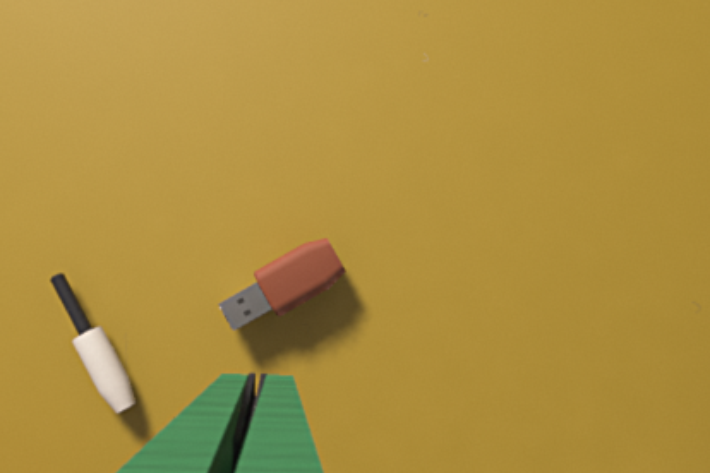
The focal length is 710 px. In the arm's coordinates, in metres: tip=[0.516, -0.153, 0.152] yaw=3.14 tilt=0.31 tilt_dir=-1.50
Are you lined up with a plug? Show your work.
Plug: pixel (285, 283)
Where the gripper would land: (293, 355)
Offset right in the picture ≈ -0.002 m
Offset up in the picture ≈ 0.019 m
Picture right, in the arm's axes = (cos(yaw), sin(yaw)) = (cos(3.14), sin(3.14)) = (-1.000, 0.002)
Picture up, in the arm's axes = (-sin(yaw), cos(yaw)) = (-0.002, -1.000)
Move = offset right × picture right + offset up × picture up = -0.002 × (-1.000, 0.002) + 0.019 × (-0.002, -1.000) = (0.002, -0.019) m
Goal = tip + move = (0.516, -0.153) + (0.002, -0.019) = (0.518, -0.172) m
Length of the move = √(0.002² + (-0.019)²) = 0.019 m
Lined up (within 0.02 m)? 0.019 < 0.02, so yes
